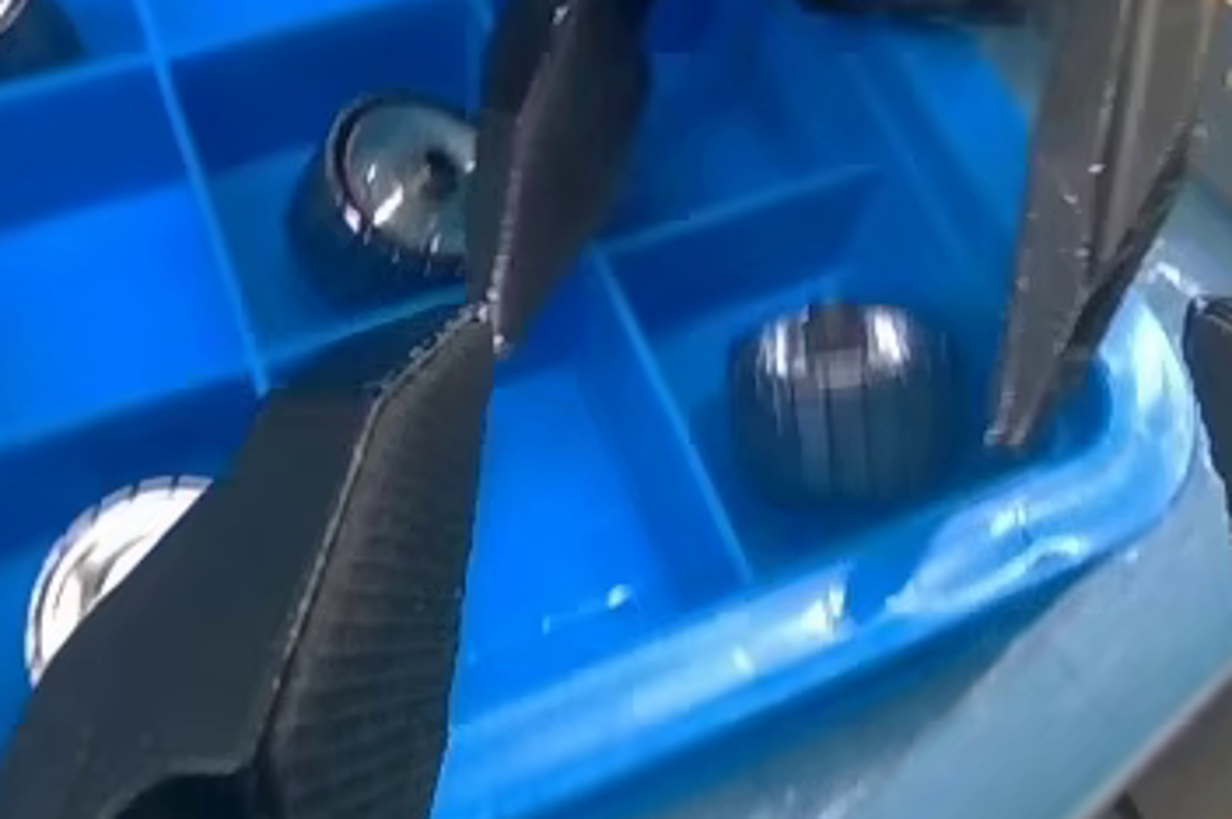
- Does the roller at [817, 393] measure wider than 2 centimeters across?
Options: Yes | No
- Yes
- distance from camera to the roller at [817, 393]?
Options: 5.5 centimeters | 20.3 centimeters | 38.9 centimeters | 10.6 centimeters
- 20.3 centimeters
